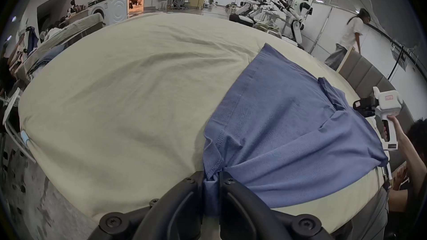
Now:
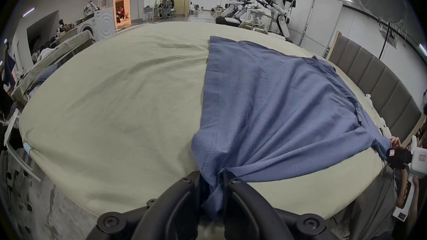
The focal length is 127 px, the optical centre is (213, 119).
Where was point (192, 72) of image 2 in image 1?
[213, 74]
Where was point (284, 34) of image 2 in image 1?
[297, 40]
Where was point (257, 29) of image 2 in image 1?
[271, 32]
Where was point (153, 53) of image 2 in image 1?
[168, 46]
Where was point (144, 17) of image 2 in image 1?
[157, 6]
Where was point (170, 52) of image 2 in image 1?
[187, 48]
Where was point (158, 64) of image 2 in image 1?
[174, 59]
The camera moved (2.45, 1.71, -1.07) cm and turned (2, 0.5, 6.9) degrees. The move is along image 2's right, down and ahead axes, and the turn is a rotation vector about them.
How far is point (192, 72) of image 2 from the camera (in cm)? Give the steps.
Same point in image 1: (213, 74)
Lens distortion: small
With the camera's turn undone = (213, 74) rotated by (-2, -0.5, -6.9) degrees = (207, 79)
Disparity in x = 207 - 192 = 15 px
Pixels from centre = 207 - 213 = -6 px
Depth = (focal length · move right - pixels from centre · move ahead) / disparity = (127 · 2.45 - (-6) · (-1.07)) / 15 = (311.15 - 6.42) / 15 = 304.73 / 15 = 20.3 cm
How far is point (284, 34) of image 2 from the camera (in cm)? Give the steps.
Same point in image 1: (297, 40)
Lens distortion: too large to triangulate
Estimated depth ≈ 199.2 cm
